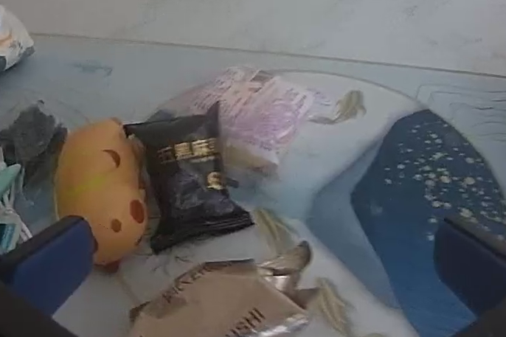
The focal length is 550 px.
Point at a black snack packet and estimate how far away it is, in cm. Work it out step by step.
Pixel: (195, 186)
Edge pixels: (169, 115), (201, 236)
Apparent size = √((201 − 169)² + (236 − 115)²) = 125 px
Physical size ≈ 6.7 cm
Depth = focal length × physical size ÷ apparent size = 550 × 6.7 ÷ 125 = 29.5 cm
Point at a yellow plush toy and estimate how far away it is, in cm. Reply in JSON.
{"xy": [102, 186], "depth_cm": 25.9}
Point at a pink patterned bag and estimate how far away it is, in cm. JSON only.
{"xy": [257, 113], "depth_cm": 31.4}
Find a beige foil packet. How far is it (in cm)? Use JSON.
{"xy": [213, 319], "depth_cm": 20.1}
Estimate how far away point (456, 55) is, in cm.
45.9
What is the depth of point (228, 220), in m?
0.294
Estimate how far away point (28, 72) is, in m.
0.401
